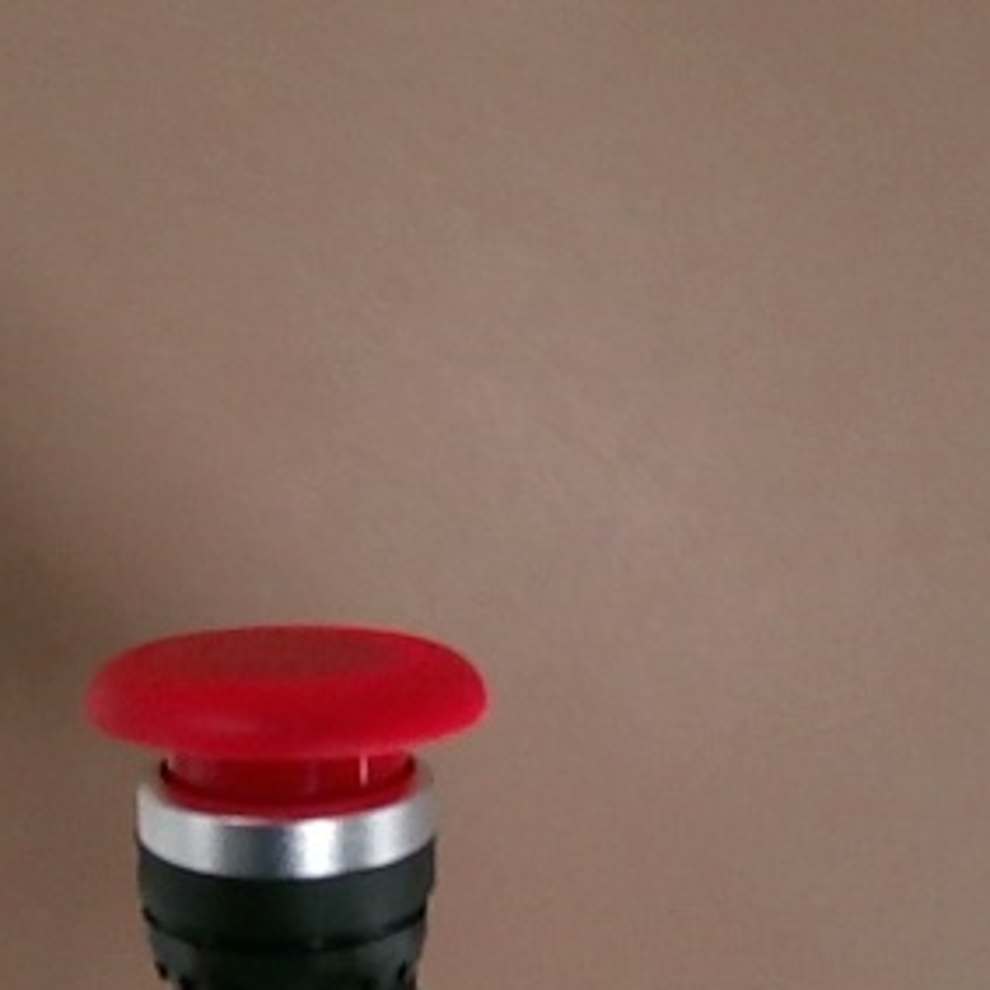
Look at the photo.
The physical length of the red-capped button comes to roughly 3.6 cm.
